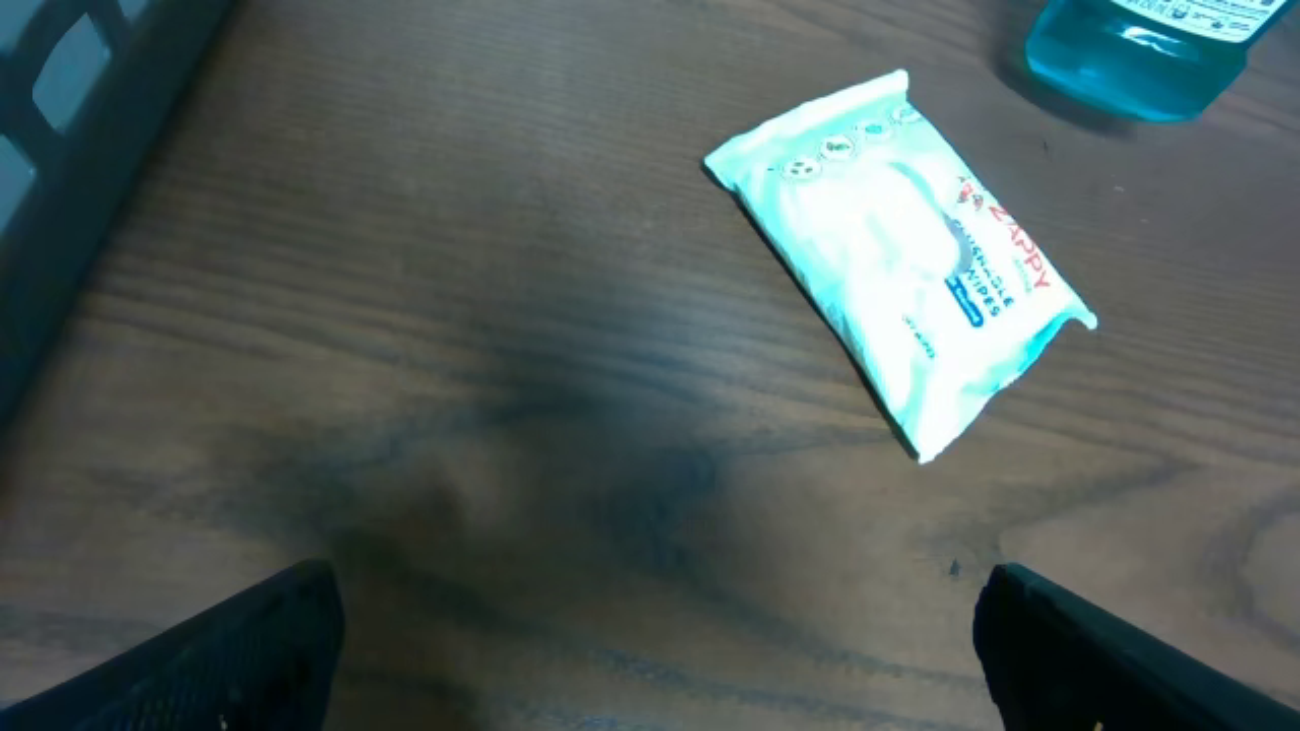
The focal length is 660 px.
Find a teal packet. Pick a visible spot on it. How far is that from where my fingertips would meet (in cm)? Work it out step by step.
Where the fingertips would meet: at (648, 600), depth ≈ 9.5 cm
Teal packet: at (945, 301), depth ≈ 20.3 cm
Ahead = object depth - fingertip depth = 20.3 - 9.5 = 10.8 cm
Right of the fingertips ≈ 9.1 cm
Down from the fingertips ≈ -5.4 cm
Distance = sqrt(ahead^2 + right^2 + down^2) = sqrt(10.8^2 + 9.1^2 + (-5.4)^2) = 15.1 cm
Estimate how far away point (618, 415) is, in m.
0.200
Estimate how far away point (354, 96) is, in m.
0.222
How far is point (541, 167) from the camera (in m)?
0.228
